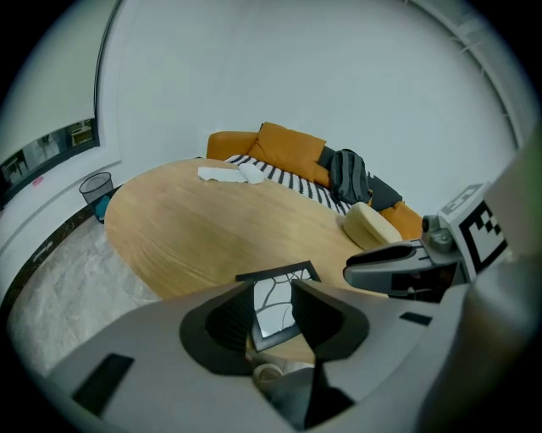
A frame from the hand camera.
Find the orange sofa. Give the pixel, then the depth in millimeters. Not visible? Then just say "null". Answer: 288,139, 846 mm
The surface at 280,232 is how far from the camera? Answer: 298 mm
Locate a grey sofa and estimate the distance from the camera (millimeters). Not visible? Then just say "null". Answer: null
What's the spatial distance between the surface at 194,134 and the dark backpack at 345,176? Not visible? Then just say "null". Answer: 1434 mm
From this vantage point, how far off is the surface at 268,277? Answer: 198 mm
